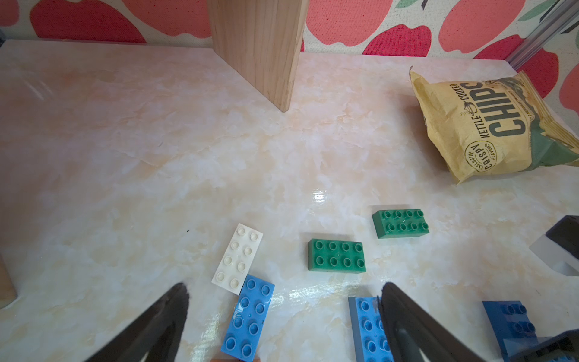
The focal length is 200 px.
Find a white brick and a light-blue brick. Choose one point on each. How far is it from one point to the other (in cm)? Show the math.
White brick: at (238, 258), depth ≈ 22.1 cm
Light-blue brick: at (249, 318), depth ≈ 19.8 cm
Offset across the image ≈ 4.8 cm
Depth offset = 22.1 − 19.8 = 2.3 cm
Distance = √(offset across the image² + depth offset²) = √(4.8² + 2.3²) = 5.3 cm
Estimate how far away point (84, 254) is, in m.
0.22
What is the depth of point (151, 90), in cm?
34.1
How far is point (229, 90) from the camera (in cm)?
36.5
